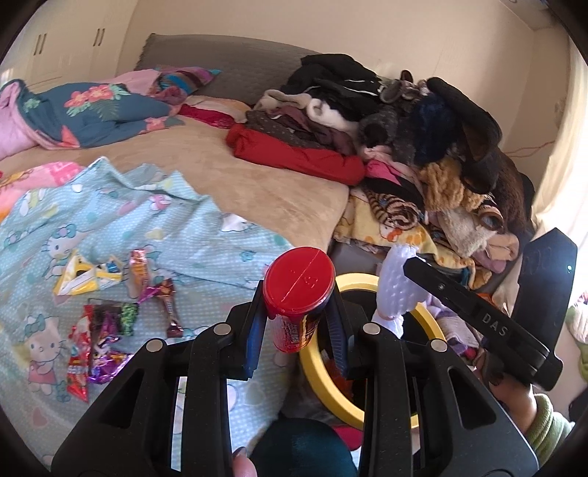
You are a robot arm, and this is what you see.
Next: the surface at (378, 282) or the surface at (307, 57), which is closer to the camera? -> The surface at (378, 282) is closest.
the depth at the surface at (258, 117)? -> I'd say 762 millimeters.
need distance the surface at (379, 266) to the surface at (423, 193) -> About 339 millimeters apart.
